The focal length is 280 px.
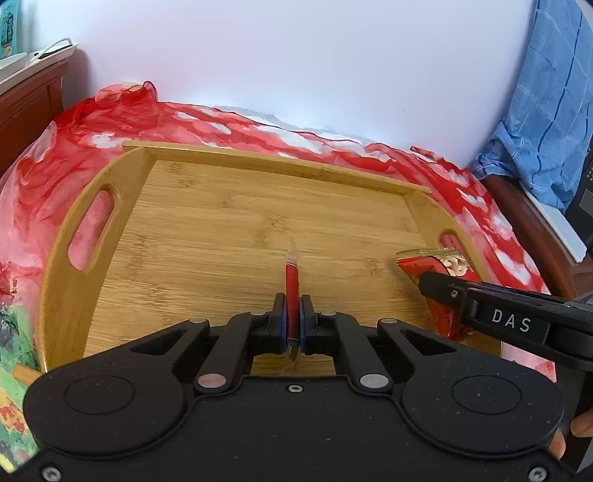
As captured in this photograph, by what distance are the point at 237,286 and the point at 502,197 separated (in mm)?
612

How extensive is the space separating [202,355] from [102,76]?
1.919 feet

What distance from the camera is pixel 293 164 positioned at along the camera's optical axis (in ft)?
0.95

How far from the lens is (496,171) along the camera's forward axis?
21.07 inches

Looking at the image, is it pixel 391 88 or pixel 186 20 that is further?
pixel 391 88

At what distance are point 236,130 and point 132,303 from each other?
29.2 cm

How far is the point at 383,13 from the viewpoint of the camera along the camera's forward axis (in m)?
0.37

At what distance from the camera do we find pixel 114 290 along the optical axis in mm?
158

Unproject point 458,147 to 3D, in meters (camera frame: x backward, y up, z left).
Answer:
(-0.588, 0.218, -0.413)

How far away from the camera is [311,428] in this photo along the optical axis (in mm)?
46

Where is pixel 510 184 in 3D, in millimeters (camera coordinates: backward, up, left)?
(-529, 124, -541)

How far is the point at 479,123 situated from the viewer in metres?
0.54

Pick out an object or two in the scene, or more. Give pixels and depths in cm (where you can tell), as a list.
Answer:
- blue checked cloth [547,111]
- dark wooden cabinet [29,95]
- thin red snack packet [291,281]
- bamboo tray [207,237]: 21.2 cm

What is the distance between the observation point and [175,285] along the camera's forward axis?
0.578ft

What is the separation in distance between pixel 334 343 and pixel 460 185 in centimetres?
53.7

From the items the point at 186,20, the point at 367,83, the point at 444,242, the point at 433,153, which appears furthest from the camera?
the point at 433,153

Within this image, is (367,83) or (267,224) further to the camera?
(367,83)

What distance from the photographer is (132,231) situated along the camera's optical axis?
19.6 centimetres
